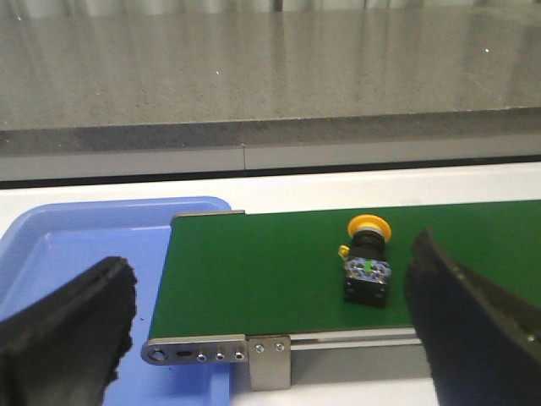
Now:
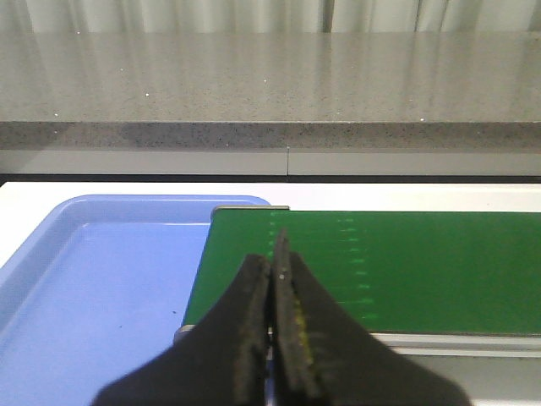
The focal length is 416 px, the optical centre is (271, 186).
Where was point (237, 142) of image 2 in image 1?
[193, 142]
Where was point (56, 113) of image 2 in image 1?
[5, 121]
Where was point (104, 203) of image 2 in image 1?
[64, 212]
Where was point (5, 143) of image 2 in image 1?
out of view
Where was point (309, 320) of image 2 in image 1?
on the gripper
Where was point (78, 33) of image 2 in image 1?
[19, 19]
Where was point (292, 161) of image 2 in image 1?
[248, 156]
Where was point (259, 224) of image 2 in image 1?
[216, 230]
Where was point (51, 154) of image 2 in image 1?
[4, 162]
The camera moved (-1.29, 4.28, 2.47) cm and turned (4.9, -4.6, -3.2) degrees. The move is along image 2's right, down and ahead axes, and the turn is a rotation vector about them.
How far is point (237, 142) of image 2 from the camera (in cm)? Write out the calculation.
In image 1: (193, 142)
Lens distortion: small
Without the rotation = (193, 142) rotated by (-4.9, 4.6, 3.2) degrees = (229, 175)
Shift in y = 175 - 142 = 33 px
Pixels from centre = 175 - 186 = -11 px
Depth = (focal length * move down - pixels from centre * move ahead) / shift = (416 * 4.28 - (-11) * 2.47) / 33 = (1780.48 - (-27.17)) / 33 = 1807.65 / 33 = 54.8 cm
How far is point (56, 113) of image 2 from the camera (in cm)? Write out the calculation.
In image 1: (5, 121)
Lens distortion: small
Without the rotation = (5, 121) rotated by (-4.9, 4.6, 3.2) degrees = (55, 146)
Shift in y = 146 - 113 = 33 px
Pixels from centre = 146 - 186 = -40 px
Depth = (focal length * move down - pixels from centre * move ahead) / shift = (416 * 4.28 - (-40) * 2.47) / 33 = (1780.48 - (-98.8)) / 33 = 1879.28 / 33 = 56.9 cm
